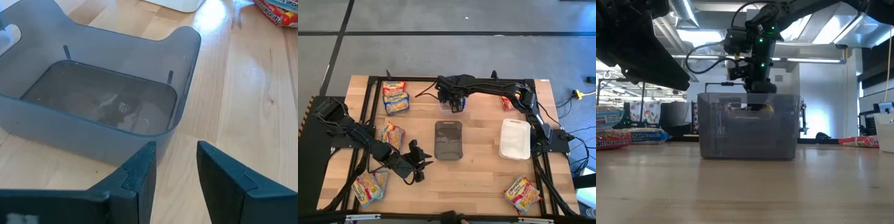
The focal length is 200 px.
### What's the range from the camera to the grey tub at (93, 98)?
245 millimetres.

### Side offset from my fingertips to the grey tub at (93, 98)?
Left: 87 millimetres.

